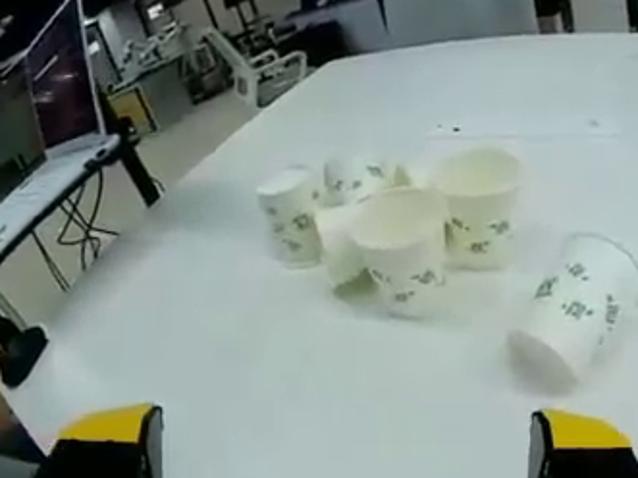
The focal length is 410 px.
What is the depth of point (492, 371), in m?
0.25
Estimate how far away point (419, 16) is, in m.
1.06
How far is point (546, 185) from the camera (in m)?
0.40
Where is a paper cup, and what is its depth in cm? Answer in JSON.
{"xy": [292, 195], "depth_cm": 37.4}
